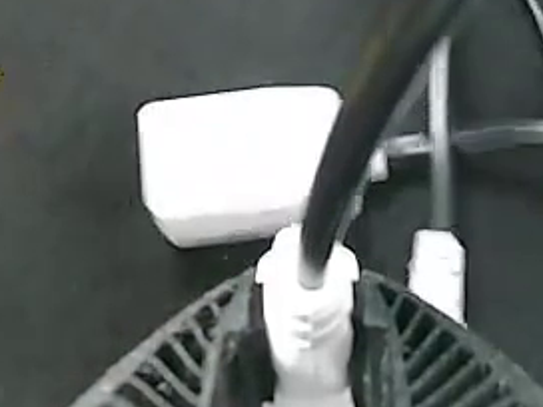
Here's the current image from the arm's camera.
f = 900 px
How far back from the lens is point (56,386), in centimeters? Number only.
22.4
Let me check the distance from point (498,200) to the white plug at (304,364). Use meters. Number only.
0.114
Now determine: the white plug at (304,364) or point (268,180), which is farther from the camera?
point (268,180)
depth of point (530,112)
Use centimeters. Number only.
23.2
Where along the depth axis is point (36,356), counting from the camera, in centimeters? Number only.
22.8
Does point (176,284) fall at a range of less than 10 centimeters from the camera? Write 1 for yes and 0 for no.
0
